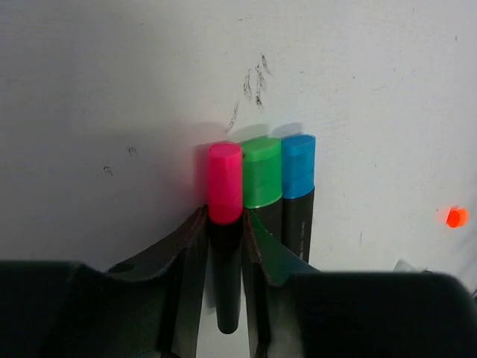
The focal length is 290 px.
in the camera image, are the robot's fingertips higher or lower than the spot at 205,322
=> higher
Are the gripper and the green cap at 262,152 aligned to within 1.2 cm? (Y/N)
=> N
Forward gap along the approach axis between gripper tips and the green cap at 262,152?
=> 2.2 cm
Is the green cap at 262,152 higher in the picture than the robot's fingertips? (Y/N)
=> Y
